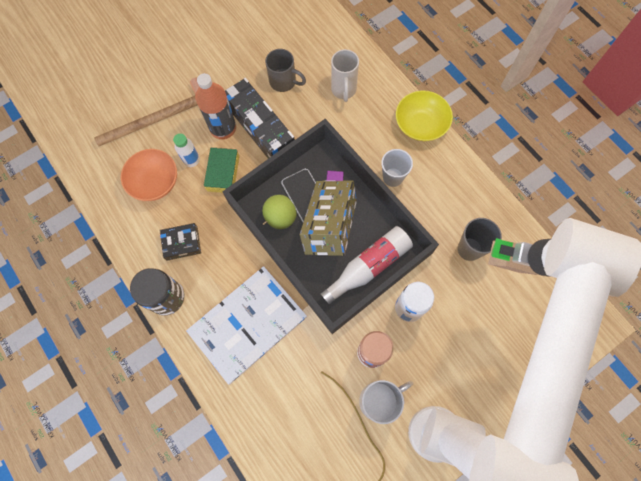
Looking at this photo, is the can at [375, 349] farther from the camera than the mug at [344, 79]? Reply YES or NO. Answer: NO
What's the distance to point [421, 270] from the camera position? Answer: From the viewpoint of this photo, point [421, 270] is 118 cm away.
Compute the depth of point [267, 57] in camera coordinates. Answer: In camera coordinates, point [267, 57] has a depth of 126 cm.
